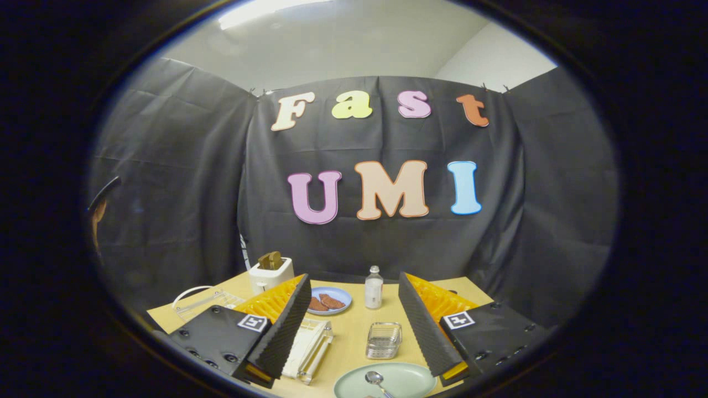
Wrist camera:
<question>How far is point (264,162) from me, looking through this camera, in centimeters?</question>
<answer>100.1 centimeters</answer>
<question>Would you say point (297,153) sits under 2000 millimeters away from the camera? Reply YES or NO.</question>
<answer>YES</answer>
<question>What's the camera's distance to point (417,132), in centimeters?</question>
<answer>86.1 centimeters</answer>
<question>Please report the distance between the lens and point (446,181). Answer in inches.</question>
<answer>32.6 inches</answer>
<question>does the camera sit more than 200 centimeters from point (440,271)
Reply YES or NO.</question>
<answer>NO</answer>
